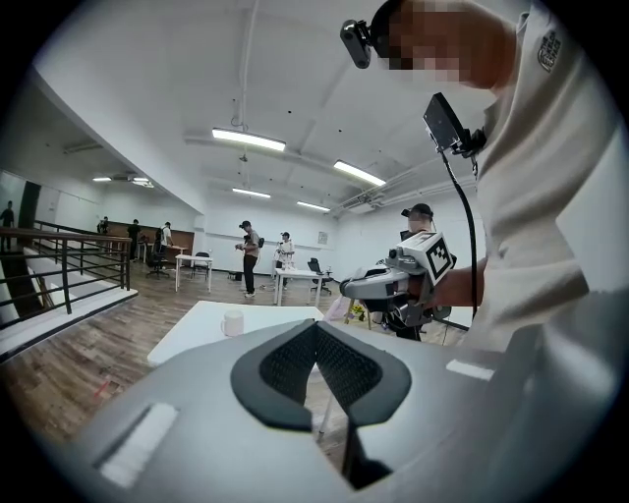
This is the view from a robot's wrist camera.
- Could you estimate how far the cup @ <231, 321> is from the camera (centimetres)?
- About 53 cm
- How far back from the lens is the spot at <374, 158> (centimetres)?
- About 311 cm
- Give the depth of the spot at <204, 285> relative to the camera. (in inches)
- About 128 in
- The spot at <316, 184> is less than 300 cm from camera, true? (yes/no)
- No
